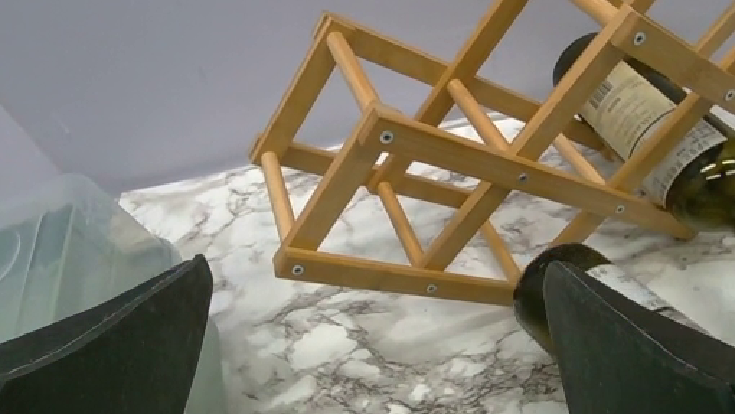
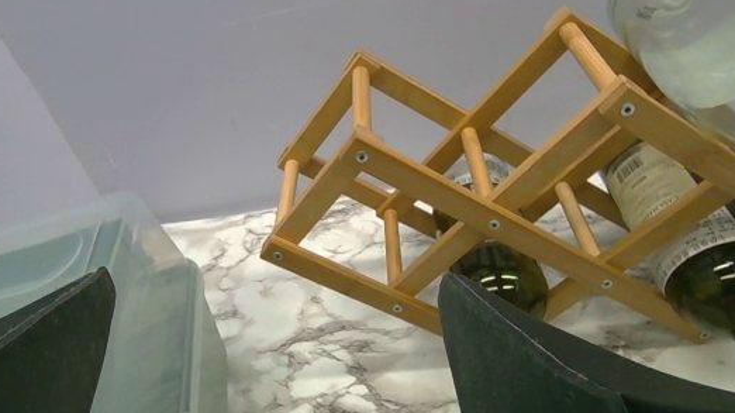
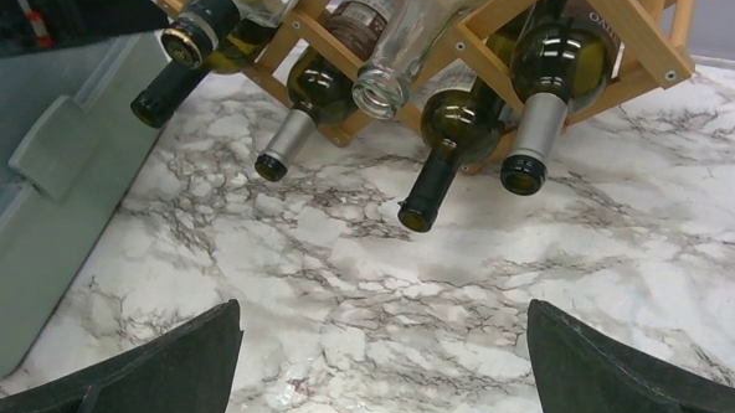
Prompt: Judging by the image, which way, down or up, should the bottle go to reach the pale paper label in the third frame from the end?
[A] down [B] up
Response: B

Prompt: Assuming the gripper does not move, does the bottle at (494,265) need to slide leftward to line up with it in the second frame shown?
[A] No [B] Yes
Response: B

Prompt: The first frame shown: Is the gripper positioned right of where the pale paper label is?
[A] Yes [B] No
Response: B

